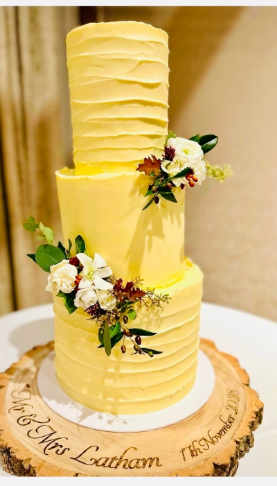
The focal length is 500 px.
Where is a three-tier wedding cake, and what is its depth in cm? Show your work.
Location: (120, 229)
Edge pixels: (120, 21), (126, 412)
Size in pixels = √((126 − 120)² + (412 − 21)²) = 391 px
Real size ≈ 59.6 cm
Depth = focal length × real size ÷ size in pixels = 500 × 59.6 ÷ 391 = 76.2 cm
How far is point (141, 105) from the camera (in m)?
0.740
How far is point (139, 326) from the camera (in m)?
0.773
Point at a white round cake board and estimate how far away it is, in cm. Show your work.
Location: (124, 421)
Edge pixels: (46, 403), (207, 400)
Size in pixels = √((207 − 46)² + (403 − 400)²) = 161 px
Real size ≈ 26.4 cm
Depth = focal length × real size ÷ size in pixels = 500 × 26.4 ÷ 161 = 82.0 cm
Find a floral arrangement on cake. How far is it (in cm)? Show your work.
Location: (95, 290)
Edge pixels: (23, 224), (161, 352)
Size in pixels = √((161 − 23)² + (352 − 224)²) = 188 px
Real size ≈ 27.9 cm
Depth = focal length × real size ÷ size in pixels = 500 × 27.9 ÷ 188 = 74.2 cm
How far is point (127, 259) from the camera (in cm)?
77.2
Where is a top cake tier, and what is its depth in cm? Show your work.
Location: (118, 95)
Edge pixels: (113, 171), (122, 21)
Size in pixels = √((122 − 113)² + (171 − 21)²) = 150 px
Real size ≈ 22.2 cm
Depth = focal length × real size ÷ size in pixels = 500 × 22.2 ÷ 150 = 74.0 cm
